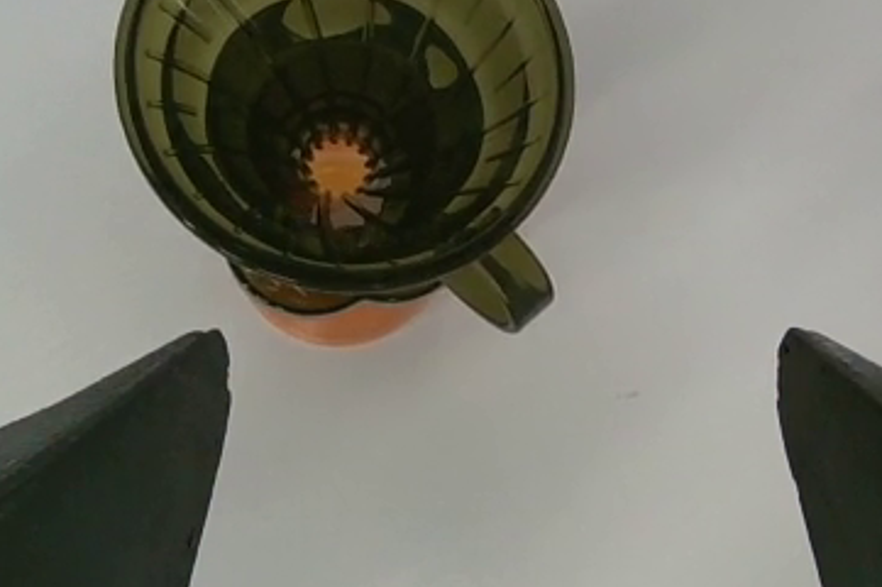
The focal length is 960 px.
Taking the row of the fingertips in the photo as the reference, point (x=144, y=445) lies below it.
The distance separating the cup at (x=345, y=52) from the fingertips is 14.8 cm.
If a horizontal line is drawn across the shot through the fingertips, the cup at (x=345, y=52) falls above it.
